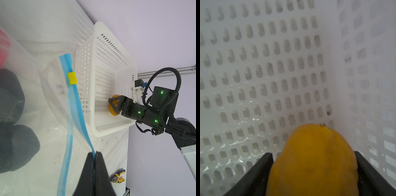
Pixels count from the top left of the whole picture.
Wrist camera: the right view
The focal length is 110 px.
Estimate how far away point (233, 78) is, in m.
0.10
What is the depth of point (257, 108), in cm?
10.3
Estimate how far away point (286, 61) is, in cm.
10.3
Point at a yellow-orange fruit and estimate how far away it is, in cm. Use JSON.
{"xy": [314, 169], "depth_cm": 6.2}
